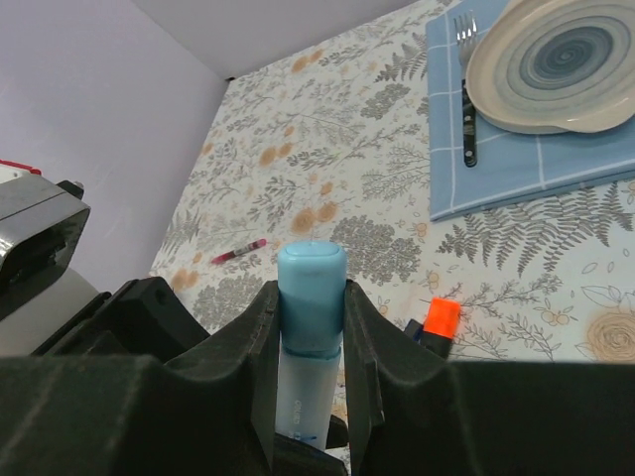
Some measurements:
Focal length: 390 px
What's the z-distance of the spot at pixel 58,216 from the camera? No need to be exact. 5 inches
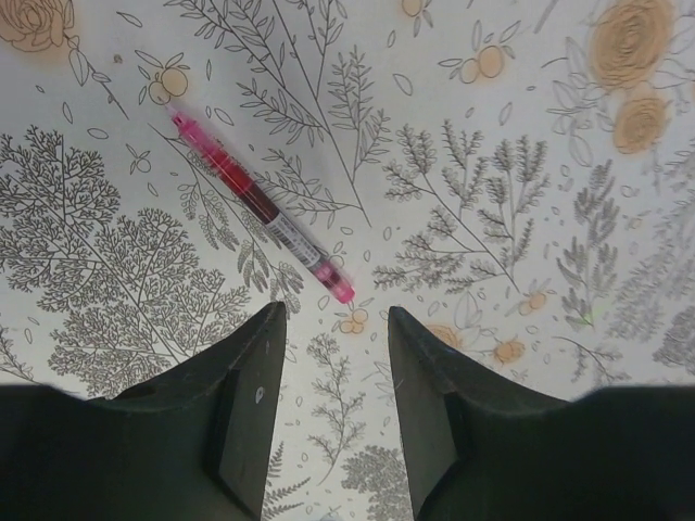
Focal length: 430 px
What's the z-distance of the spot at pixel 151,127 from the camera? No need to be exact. 7 inches
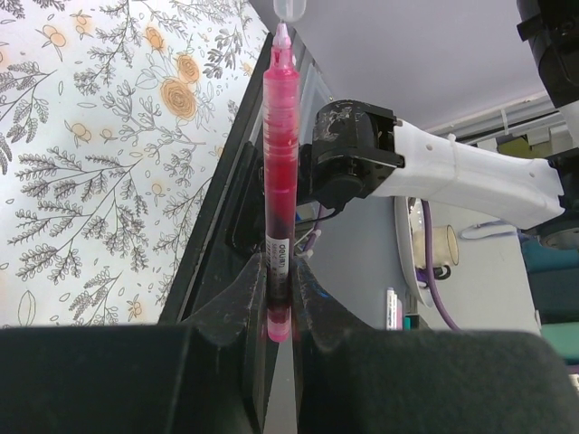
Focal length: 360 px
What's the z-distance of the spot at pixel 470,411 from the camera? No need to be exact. 1 inch
